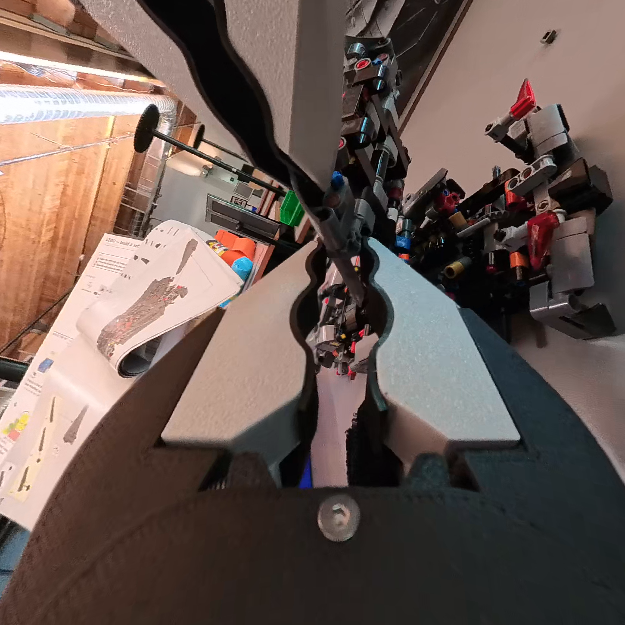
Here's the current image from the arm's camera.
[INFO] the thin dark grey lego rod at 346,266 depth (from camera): 0.131 m
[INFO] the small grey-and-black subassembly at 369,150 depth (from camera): 0.132 m
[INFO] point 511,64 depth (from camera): 0.245 m
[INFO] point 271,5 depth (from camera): 0.059 m
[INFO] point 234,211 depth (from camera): 1.446 m
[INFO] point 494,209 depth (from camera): 0.173 m
